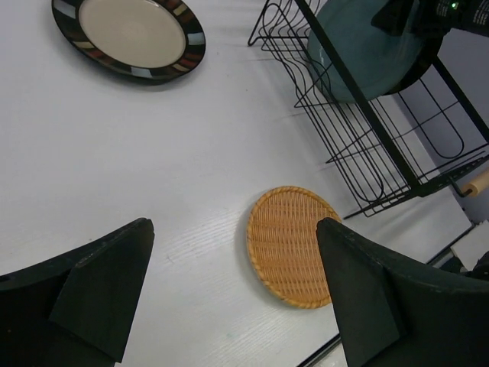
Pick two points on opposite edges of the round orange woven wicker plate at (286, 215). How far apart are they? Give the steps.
True size ≈ 17.0 cm
Edge pixels: (284, 301), (298, 187)
Apparent size = √((298 - 284)² + (301 - 187)²) = 115 px
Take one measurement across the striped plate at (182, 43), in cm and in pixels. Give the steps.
True size ≈ 20.4 cm
Edge pixels: (69, 41), (205, 41)
Apparent size = 205 - 69 = 136 px
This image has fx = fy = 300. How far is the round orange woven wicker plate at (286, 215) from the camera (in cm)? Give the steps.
Distance = focal length · true size / apparent size = 300 · 17.0 / 115 = 44.3 cm
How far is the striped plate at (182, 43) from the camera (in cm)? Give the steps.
Distance = focal length · true size / apparent size = 300 · 20.4 / 136 = 45.0 cm
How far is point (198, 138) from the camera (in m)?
0.447
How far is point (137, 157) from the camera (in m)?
0.393
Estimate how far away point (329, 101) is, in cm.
62.5
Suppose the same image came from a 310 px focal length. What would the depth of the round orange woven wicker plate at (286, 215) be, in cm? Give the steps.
Distance = focal length · true size / apparent size = 310 · 17.0 / 115 = 45.8 cm
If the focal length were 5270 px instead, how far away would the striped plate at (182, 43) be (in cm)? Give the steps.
Distance = focal length · true size / apparent size = 5270 · 20.4 / 136 = 790.5 cm
